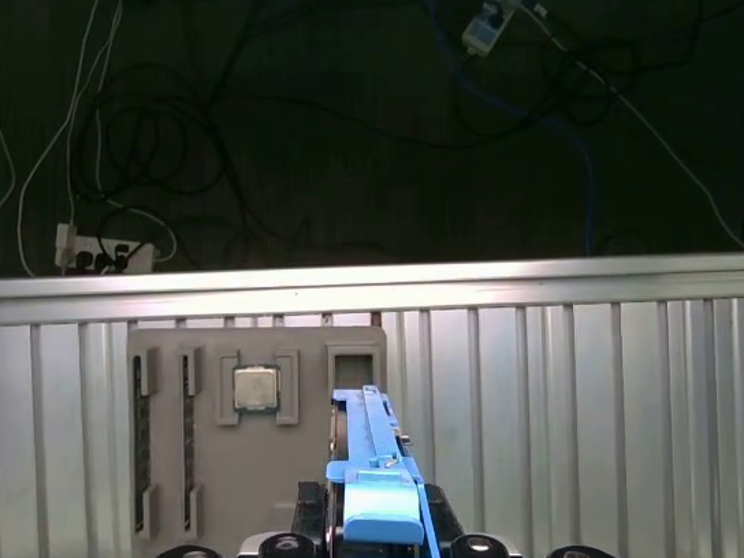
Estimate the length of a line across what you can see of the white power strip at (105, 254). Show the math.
Physical span ≈ 22.1 cm
Edge pixels: (57, 245), (152, 264)
Span in pixels = √((152 - 57)² + (264 - 245)²) = 97 px
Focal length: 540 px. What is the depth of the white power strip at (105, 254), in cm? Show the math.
Depth = focal length × physical span / span in pixels = 540 × 22.1 / 97 = 123.0 cm
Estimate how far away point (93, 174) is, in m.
1.26
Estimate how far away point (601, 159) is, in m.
1.28
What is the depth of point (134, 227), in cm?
125.9
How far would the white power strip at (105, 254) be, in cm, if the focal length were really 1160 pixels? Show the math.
Depth = focal length × physical span / span in pixels = 1160 × 22.1 / 97 = 264.3 cm
